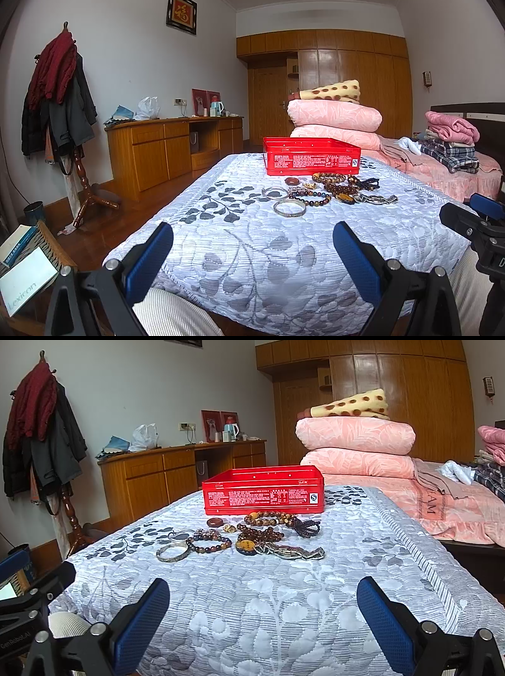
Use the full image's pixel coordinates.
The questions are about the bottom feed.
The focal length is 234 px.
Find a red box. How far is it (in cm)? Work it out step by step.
Pixel: (263, 491)
Endpoints: (202, 492), (324, 489)
Size in the image = √((324 − 202)² + (492 − 489)²) = 122 px
True size ≈ 23.9 cm
Distance = focal length × true size / size in the image = 234 × 23.9 / 122 = 45.8 cm
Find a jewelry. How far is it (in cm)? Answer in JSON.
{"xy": [246, 534], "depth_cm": 34.4}
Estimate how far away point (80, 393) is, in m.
1.341
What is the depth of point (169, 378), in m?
2.185
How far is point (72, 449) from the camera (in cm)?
123.2
